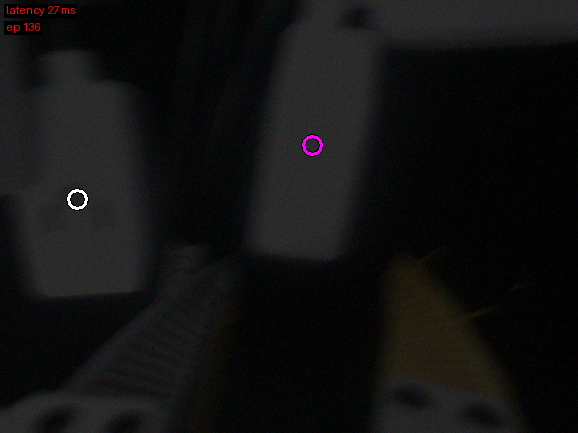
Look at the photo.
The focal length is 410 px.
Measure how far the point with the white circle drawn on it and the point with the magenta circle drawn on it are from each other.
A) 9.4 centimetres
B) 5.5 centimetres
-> B
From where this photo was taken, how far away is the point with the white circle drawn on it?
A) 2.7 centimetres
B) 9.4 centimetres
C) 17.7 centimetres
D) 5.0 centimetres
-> B
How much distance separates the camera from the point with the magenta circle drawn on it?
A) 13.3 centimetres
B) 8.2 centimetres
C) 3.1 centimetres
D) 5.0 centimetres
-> B
